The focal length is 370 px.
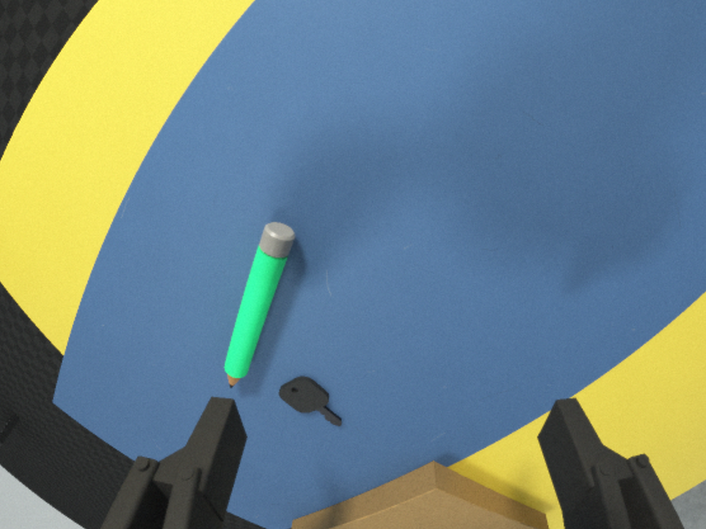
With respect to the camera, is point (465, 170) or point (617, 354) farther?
point (617, 354)

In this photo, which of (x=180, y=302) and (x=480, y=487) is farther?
(x=480, y=487)

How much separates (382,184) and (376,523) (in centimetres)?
24.0

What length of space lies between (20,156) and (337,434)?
0.242m

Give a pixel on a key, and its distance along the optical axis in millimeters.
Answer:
[307,397], 192 millimeters

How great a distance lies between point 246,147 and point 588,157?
0.133 m

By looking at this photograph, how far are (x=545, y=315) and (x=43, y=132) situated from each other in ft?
0.851

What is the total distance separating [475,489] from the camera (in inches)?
8.94

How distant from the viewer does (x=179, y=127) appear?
130 mm

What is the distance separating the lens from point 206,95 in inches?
4.89

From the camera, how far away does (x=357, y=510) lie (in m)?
0.237

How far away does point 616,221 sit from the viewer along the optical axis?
135 millimetres

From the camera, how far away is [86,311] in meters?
0.180

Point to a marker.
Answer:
(258, 298)

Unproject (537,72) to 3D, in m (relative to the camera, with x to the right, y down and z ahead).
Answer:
(0.066, -0.070, 0.112)

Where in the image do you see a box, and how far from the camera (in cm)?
(420, 523), 22.9 cm

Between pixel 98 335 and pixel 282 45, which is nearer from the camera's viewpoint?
pixel 282 45

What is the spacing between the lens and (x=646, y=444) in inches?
8.55

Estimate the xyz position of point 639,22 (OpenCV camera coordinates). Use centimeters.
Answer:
(11.0, -9.7, 9.4)

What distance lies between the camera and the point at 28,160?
13.8 cm
